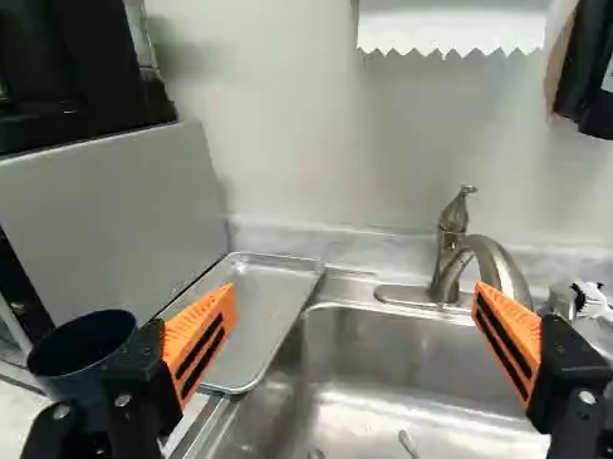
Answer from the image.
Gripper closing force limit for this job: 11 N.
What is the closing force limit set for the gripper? The gripper's closing force limit is 11 N.
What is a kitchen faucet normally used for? It supplies running water for washing, rinsing and filling things.
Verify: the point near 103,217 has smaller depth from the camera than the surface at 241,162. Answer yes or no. Yes.
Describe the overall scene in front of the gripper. The view shows a stainless steel sink with a curved metal faucet against a pale wall. A shallow metal tray rests to the left of the basin, near a dark round container. White paper with a jagged edge hangs above, and two orange-padded gripper fingers reach in from the sides.
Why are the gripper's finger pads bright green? They aren't green; they're orange.
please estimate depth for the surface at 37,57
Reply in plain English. Roughly 40.7 centimetres.
